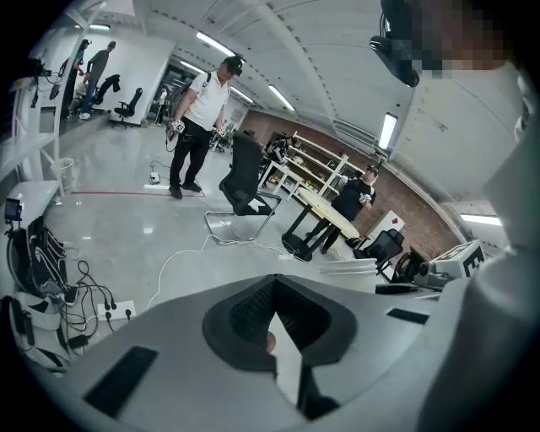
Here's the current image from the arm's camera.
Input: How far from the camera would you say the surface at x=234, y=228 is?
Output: Somewhere near 1.47 m.
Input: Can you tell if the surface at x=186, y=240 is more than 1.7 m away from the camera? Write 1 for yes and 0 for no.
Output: 0
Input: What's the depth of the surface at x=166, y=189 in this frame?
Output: Maybe 1.29 m.
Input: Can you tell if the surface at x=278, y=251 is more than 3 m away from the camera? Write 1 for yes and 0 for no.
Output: 0
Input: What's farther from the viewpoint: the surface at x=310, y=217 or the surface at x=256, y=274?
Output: The farther one is the surface at x=310, y=217.
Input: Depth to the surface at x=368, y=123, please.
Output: It's roughly 2.32 m from the lens.
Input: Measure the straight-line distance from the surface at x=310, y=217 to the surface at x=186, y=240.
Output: 3.21 m
